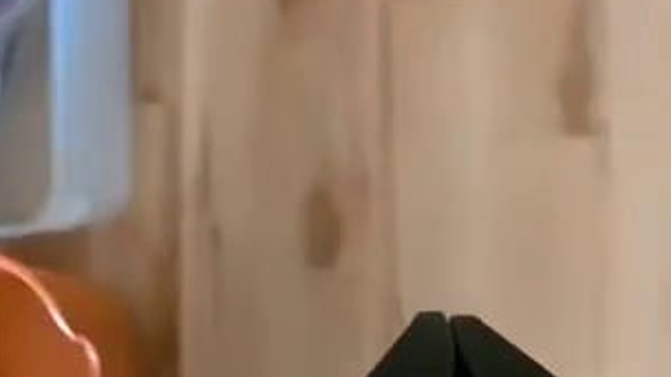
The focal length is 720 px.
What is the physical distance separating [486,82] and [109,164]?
16.6 centimetres

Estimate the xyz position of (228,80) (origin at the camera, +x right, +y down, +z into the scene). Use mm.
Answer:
(-47, -47, 322)

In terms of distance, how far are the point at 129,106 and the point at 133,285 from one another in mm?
80

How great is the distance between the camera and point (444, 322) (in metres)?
0.101

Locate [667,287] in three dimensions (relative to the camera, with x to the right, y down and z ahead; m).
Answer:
(0.131, 0.039, 0.273)

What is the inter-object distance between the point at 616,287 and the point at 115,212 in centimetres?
21.4

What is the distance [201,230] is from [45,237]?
75mm

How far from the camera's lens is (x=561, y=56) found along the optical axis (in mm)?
292

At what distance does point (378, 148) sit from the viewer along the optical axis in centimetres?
30.4

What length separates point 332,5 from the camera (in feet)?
1.036

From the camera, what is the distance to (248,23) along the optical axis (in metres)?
0.323

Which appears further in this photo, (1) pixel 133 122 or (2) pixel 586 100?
(1) pixel 133 122

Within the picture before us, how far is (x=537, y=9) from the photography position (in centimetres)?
29.7

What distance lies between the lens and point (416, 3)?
308 mm

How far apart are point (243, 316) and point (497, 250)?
112mm

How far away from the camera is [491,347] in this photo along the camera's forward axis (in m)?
0.091

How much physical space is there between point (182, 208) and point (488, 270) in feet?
0.446

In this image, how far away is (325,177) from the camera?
12.12 inches

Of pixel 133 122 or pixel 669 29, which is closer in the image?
pixel 669 29

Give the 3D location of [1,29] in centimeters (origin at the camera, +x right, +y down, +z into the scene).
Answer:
(-14.2, -6.7, 31.7)

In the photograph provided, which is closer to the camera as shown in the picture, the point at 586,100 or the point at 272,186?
the point at 586,100
